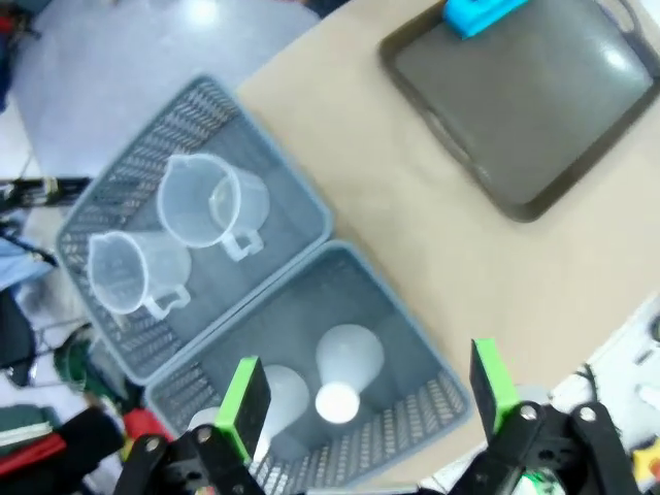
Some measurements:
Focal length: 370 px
**Find which of the surface at (338, 398) and the surface at (522, 180) lies farther from the camera.**
surface at (522, 180)

**How much distance separates the camera from the surface at (483, 332), in centimeters?**
44.9

**What is the depth value of the flasks at (345, 370), in centimeters?**
38.2

**Please give distance of the flasks at (345, 370) from the surface at (483, 332). [centimeters]**
19.3

**Estimate the camera's range to the surface at (33, 100). [centimeters]**
155.7

**Which one is more distant from the lens: the surface at (162, 458) or the surface at (333, 107)?**
surface at (333, 107)

**Has the surface at (172, 19) got more than 200 centimetres of space between it and the camera?**
No.

